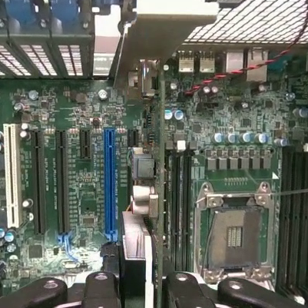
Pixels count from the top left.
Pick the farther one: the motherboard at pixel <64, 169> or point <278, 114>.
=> point <278, 114>
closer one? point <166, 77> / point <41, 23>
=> point <41, 23>
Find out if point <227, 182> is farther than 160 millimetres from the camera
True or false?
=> true
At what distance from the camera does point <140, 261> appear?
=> approx. 113 millimetres
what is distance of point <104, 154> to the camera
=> approx. 260 millimetres
